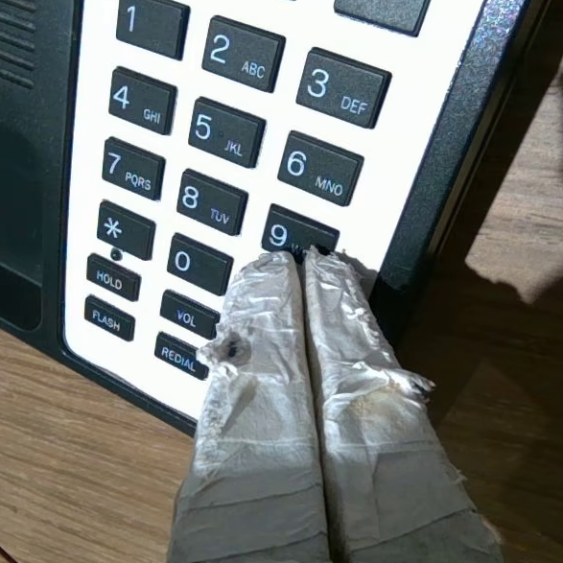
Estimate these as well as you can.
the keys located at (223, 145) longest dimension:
1.4 centimeters
